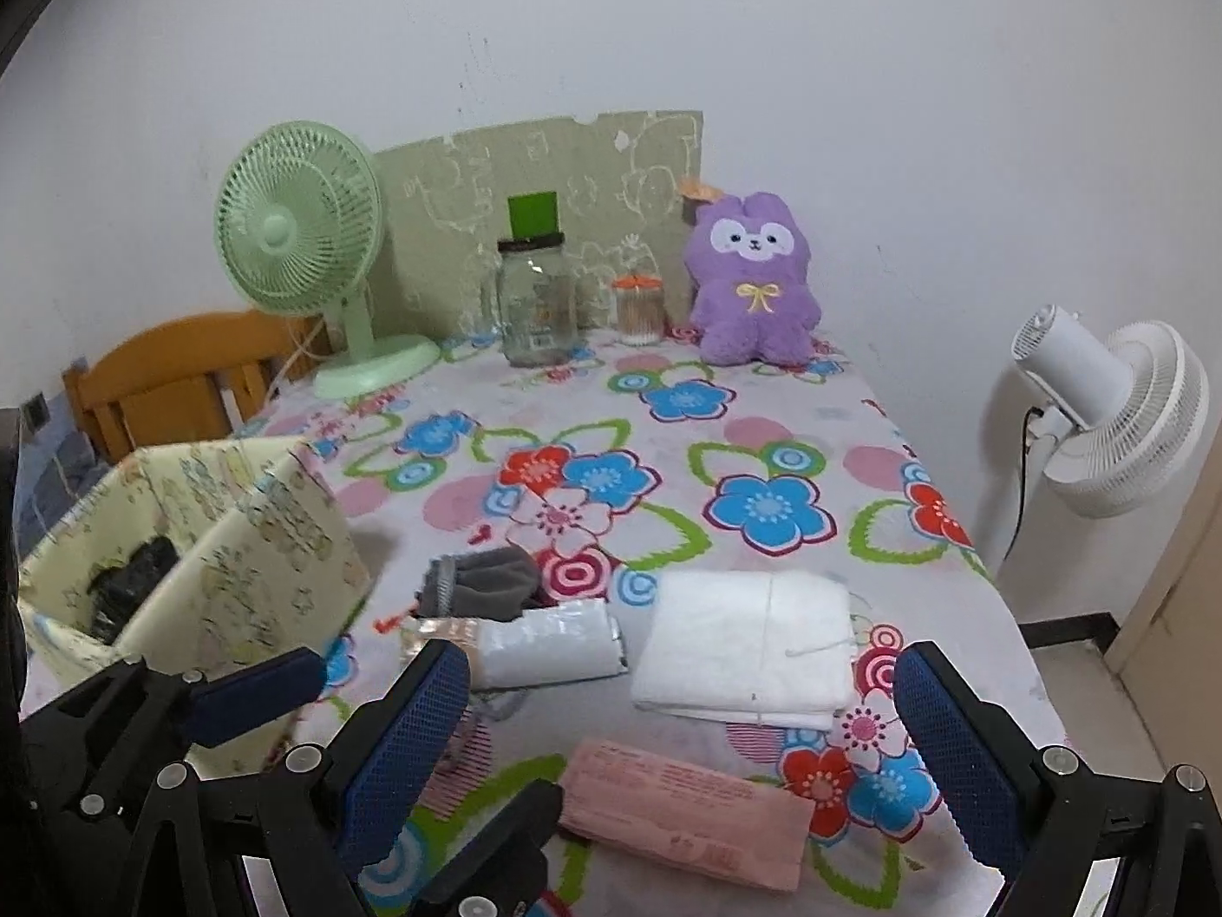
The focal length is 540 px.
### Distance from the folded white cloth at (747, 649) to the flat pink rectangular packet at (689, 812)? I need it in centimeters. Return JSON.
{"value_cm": 7.1}

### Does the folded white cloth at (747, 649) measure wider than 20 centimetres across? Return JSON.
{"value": false}

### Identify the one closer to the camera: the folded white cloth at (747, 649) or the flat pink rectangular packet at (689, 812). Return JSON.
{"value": "flat pink rectangular packet"}

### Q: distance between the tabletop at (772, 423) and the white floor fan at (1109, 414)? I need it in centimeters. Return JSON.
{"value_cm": 46.2}

